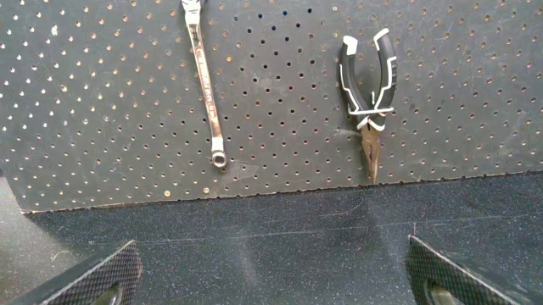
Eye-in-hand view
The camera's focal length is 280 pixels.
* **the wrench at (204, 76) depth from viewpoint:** 29.3 cm.
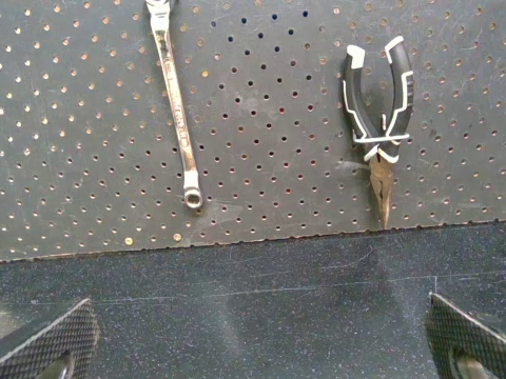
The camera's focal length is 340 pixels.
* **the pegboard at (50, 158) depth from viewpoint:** 33.0 cm.
